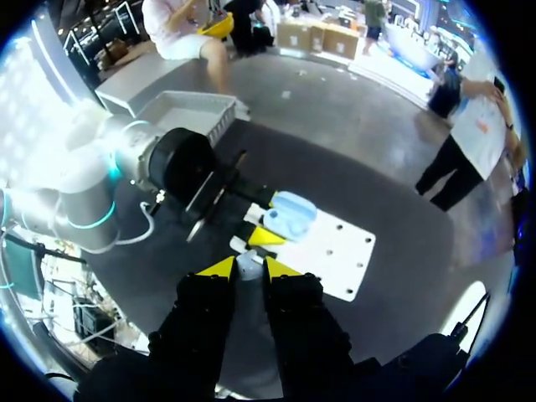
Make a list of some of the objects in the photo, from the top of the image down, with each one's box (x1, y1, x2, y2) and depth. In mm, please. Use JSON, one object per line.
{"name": "white bench", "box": [95, 51, 206, 116], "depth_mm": 699}
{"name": "white plastic basket", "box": [137, 91, 236, 146], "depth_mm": 529}
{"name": "white perforated plate", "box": [229, 204, 376, 302], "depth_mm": 330}

